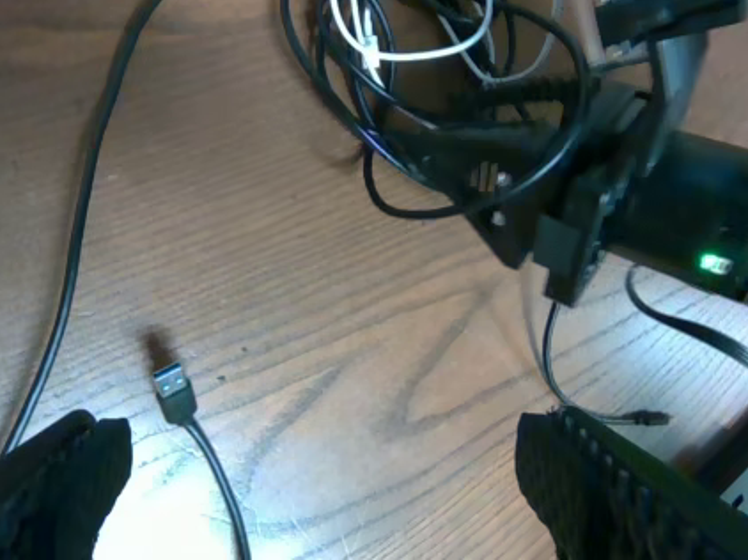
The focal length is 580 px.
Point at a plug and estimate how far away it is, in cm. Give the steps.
Pixel: (171, 381)
Edges: (166, 368), (185, 425)
Apparent span = √((185 - 166)² + (425 - 368)²) = 60 px
Physical span ≈ 2.8 cm
Depth = focal length × physical span / apparent span = 580 × 2.8 / 60 = 27.1 cm
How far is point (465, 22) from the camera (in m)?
0.329
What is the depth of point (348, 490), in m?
0.301
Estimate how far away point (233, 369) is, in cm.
27.7
